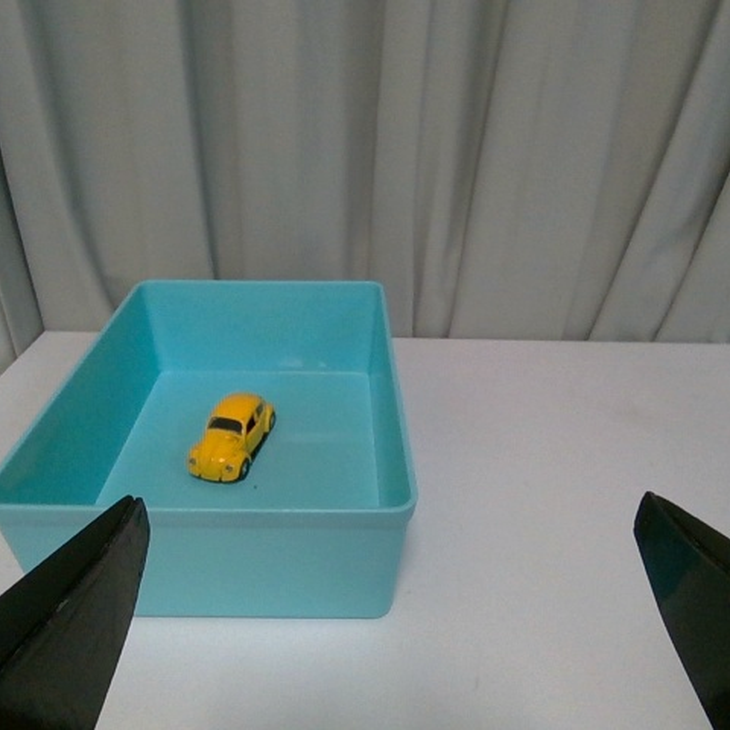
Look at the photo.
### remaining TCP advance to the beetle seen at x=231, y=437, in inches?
11.9 in

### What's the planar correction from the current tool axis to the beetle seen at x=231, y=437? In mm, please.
Left 82 mm, down 207 mm

